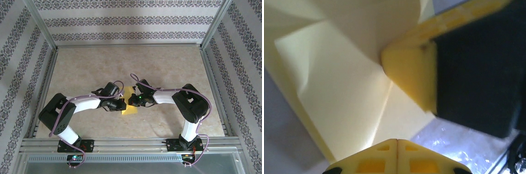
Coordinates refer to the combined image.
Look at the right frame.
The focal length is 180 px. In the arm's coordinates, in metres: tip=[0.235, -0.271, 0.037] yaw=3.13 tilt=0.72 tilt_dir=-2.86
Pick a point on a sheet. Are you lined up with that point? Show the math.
Sheet: pixel (339, 90)
Going straight down, the gripper lands at: (374, 132)
Offset right in the image ≈ -0.020 m
Offset up in the image ≈ 0.030 m
Image right, in the arm's axes = (cos(yaw), sin(yaw)) = (cos(3.13), sin(3.13)) = (-1.000, 0.012)
Image up, in the arm's axes = (-sin(yaw), cos(yaw)) = (-0.012, -1.000)
Move = offset right · image right + offset up · image up = -0.020 · (-1.000, 0.012) + 0.030 · (-0.012, -1.000) = (0.020, -0.030) m
Goal = tip + move = (0.235, -0.271) + (0.020, -0.030) = (0.255, -0.301) m
Distance to move = √(0.020² + (-0.030)²) = 0.036 m
Lined up (within 0.02 m)? 0.036 ≥ 0.02, so no
